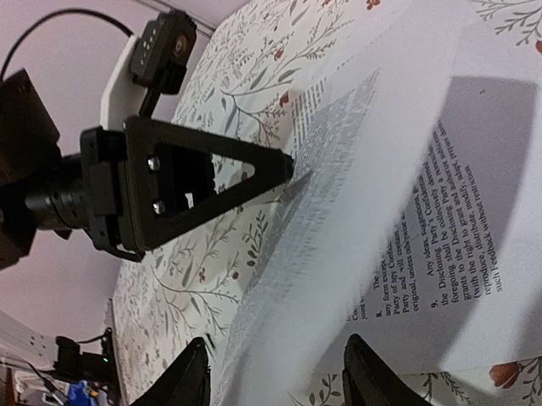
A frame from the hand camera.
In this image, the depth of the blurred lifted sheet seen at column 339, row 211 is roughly 14.9 centimetres.
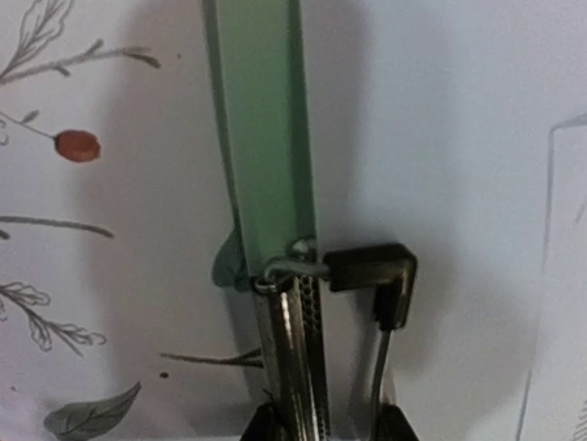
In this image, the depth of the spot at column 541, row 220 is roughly 8.3 centimetres.
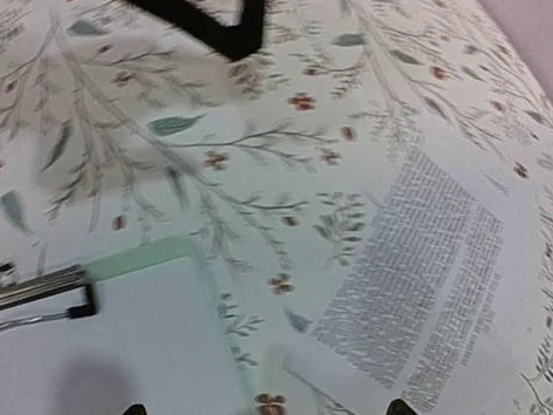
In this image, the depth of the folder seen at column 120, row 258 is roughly 20.2 centimetres.
